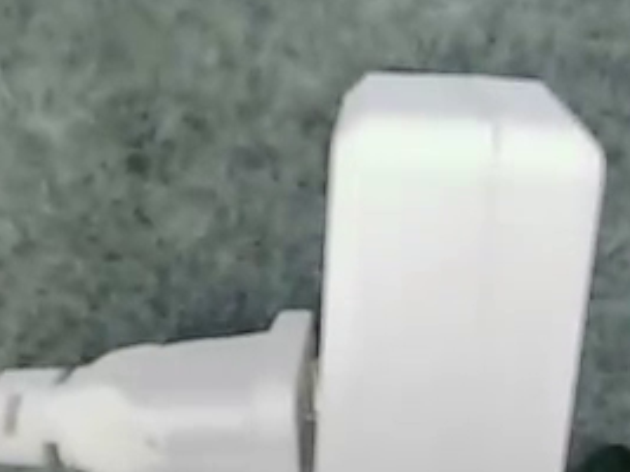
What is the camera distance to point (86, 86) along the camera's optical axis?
151 millimetres

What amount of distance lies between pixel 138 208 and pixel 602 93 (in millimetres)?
68

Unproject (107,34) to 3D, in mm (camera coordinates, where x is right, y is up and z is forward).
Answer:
(-28, 28, 149)

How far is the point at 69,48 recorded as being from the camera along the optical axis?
0.150 meters

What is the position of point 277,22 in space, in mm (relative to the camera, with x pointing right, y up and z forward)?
(-5, 29, 147)

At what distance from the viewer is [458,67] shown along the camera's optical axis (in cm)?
14.6

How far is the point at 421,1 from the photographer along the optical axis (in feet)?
0.473

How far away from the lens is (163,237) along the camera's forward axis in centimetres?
15.6

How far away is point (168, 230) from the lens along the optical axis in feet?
0.509

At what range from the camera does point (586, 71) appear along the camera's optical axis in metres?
0.145

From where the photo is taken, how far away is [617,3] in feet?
0.468

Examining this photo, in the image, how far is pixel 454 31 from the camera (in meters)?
0.145

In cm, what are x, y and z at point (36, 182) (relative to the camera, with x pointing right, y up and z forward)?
(-3.9, 0.7, 15.5)
